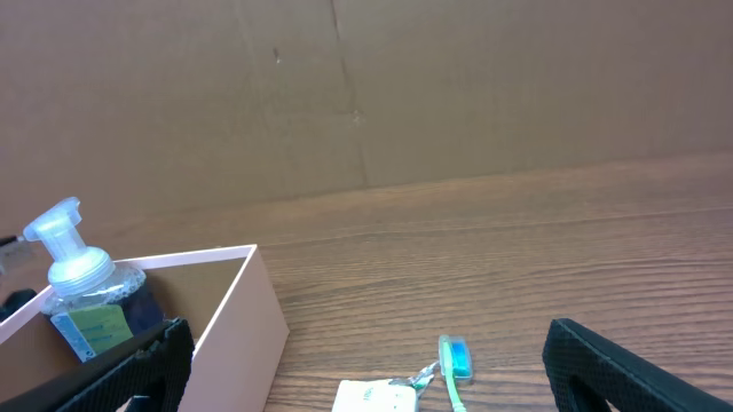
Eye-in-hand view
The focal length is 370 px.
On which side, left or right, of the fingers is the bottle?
left

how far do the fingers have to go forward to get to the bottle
about 16.2 cm

